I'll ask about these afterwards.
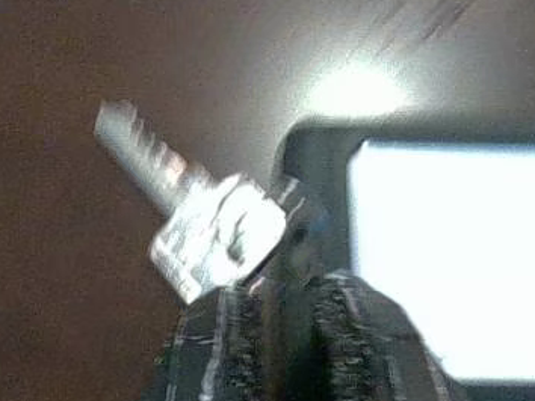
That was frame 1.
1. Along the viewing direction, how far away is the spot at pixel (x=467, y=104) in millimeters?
135 millimeters
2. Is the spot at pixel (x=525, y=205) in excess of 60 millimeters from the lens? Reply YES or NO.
YES
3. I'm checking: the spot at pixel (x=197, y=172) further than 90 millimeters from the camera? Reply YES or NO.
YES
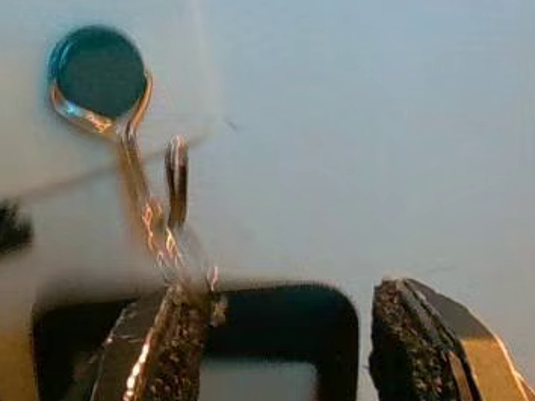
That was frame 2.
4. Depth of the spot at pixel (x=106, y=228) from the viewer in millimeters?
131 millimeters
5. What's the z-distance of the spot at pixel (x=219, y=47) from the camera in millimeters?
144 millimeters
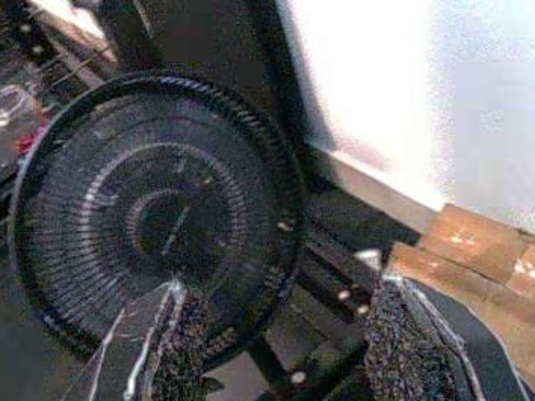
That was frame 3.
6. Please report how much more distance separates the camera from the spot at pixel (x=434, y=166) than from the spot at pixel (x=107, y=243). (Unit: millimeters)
343 millimeters
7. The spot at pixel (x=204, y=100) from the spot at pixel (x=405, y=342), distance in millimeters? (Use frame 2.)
77 millimeters
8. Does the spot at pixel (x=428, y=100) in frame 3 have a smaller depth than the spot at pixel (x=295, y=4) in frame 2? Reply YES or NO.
NO
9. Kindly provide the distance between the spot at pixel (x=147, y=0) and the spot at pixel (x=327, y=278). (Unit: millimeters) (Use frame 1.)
89 millimeters
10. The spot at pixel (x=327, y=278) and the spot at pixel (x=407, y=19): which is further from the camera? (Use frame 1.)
The spot at pixel (x=407, y=19)
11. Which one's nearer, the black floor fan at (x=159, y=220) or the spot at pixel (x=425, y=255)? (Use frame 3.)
The black floor fan at (x=159, y=220)
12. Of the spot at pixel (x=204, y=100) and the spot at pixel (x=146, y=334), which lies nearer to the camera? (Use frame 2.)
The spot at pixel (x=146, y=334)
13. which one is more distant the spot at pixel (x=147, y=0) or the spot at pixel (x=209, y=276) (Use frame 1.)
The spot at pixel (x=147, y=0)
